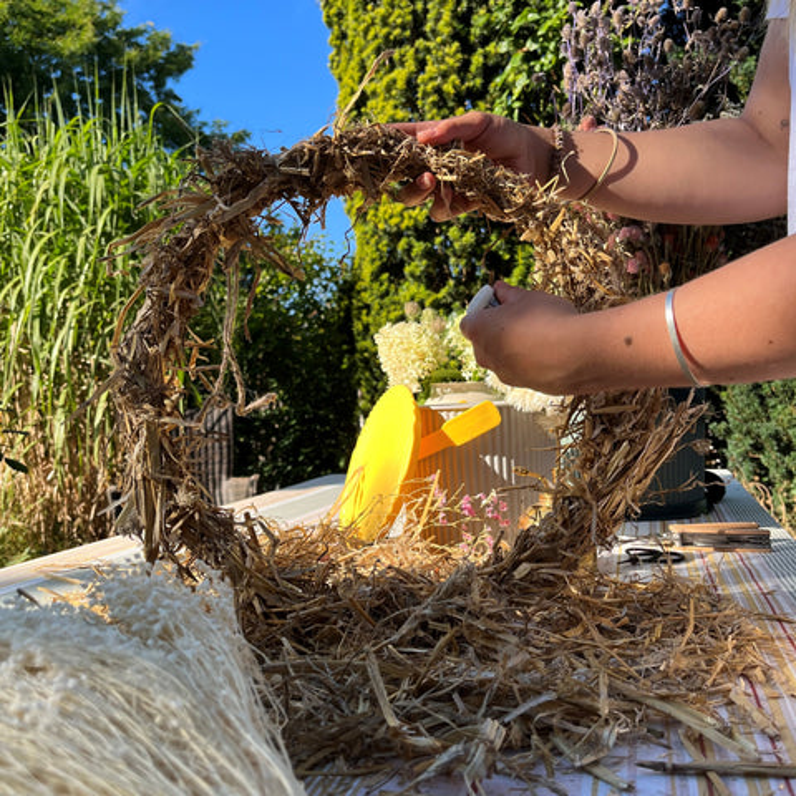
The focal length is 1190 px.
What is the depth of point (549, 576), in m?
0.848
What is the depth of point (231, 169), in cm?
81.2
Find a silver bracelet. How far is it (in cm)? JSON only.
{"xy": [677, 339], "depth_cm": 69.4}
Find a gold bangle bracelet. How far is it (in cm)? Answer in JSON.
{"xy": [607, 165], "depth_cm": 92.8}
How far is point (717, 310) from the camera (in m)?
0.683
